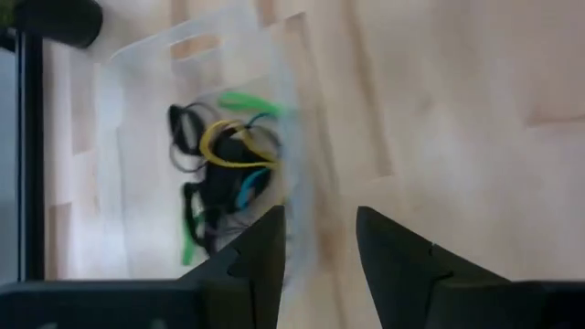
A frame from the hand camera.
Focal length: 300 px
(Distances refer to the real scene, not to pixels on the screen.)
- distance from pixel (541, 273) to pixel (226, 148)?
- 228 millimetres
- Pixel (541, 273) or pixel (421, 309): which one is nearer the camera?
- pixel (421, 309)
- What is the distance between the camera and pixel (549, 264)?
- 180 millimetres
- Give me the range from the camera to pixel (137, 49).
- 330 millimetres
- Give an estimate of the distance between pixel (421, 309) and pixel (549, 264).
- 177 millimetres
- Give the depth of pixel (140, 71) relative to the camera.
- 324 millimetres
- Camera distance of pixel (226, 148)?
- 235 millimetres
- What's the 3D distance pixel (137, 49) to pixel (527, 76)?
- 365 millimetres
